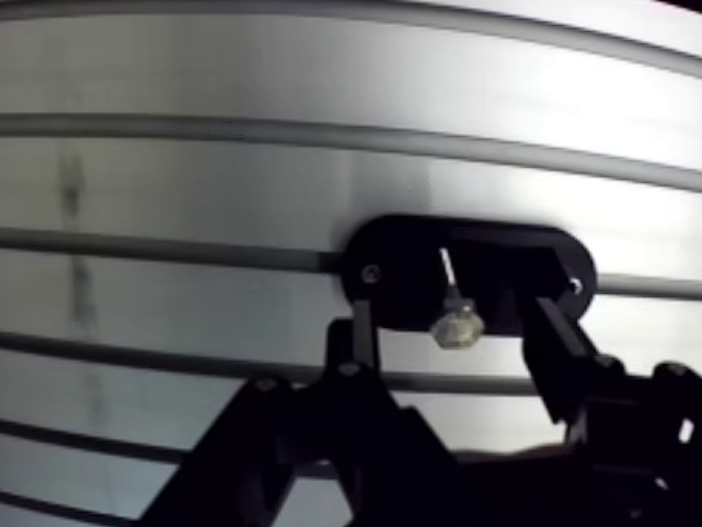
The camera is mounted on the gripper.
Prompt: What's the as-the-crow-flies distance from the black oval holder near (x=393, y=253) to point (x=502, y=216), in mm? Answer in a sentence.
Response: The direct distance between the black oval holder near (x=393, y=253) and point (x=502, y=216) works out to 47 mm.

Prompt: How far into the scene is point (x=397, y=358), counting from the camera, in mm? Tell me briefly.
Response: The z-distance from the camera to point (x=397, y=358) is 247 mm.

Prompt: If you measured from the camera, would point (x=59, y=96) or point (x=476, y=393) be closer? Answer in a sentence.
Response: Of point (x=59, y=96) and point (x=476, y=393), the one in front from the camera's view is point (x=59, y=96).

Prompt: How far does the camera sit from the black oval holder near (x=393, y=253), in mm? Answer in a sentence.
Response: The camera depth at the black oval holder near (x=393, y=253) is 224 mm.

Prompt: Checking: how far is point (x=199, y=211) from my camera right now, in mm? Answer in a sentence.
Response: The estimated depth of point (x=199, y=211) from the camera is 228 mm.

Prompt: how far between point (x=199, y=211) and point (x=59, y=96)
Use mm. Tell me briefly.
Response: Going straight from point (x=199, y=211) to point (x=59, y=96) covers 78 mm.

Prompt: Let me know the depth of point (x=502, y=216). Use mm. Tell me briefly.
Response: Along the camera's viewing axis, point (x=502, y=216) is 230 mm out.

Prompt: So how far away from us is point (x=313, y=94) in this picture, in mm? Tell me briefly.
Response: Point (x=313, y=94) sits 216 mm from the camera.

